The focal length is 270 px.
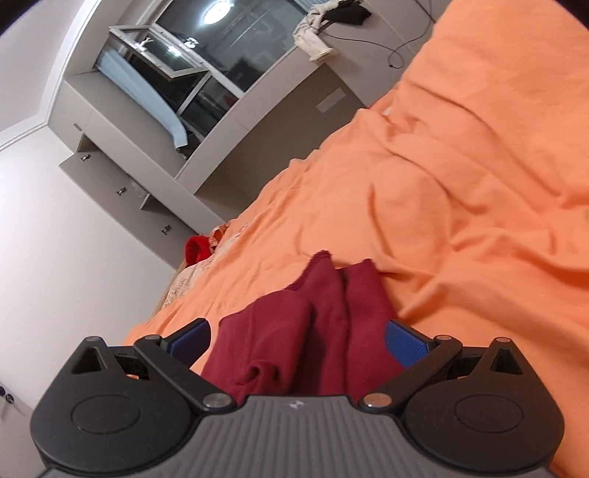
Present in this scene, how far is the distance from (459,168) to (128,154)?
7.257 ft

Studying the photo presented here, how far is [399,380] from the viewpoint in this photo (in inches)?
2.54

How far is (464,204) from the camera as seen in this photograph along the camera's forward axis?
0.695ft

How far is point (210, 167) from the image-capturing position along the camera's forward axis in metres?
1.763

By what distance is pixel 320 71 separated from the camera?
1673 mm

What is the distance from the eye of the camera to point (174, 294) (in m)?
1.094

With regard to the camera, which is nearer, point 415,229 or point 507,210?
point 507,210

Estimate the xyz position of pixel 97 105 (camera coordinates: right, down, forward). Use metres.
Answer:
(-1.603, -1.224, 1.477)

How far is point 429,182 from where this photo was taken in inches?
9.42

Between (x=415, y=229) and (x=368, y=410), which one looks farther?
(x=415, y=229)

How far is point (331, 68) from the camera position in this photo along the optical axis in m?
1.270

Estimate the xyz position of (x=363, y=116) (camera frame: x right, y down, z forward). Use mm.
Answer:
(117, -258, 437)

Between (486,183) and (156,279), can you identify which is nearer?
(486,183)

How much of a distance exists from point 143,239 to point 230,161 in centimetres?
99.2

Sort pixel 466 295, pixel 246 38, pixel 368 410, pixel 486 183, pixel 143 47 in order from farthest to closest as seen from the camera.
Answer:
1. pixel 246 38
2. pixel 143 47
3. pixel 486 183
4. pixel 466 295
5. pixel 368 410

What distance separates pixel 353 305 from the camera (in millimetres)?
227

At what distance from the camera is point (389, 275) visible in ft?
0.803

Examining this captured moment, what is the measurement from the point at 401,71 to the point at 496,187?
4.820 ft

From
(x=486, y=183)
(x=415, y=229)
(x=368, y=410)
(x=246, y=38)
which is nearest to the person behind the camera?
(x=368, y=410)

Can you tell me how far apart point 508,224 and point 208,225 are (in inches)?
82.04

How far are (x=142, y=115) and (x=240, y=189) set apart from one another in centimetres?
114.2

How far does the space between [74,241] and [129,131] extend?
93.3 centimetres

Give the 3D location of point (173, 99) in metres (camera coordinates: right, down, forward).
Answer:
(-1.148, -1.464, 2.012)
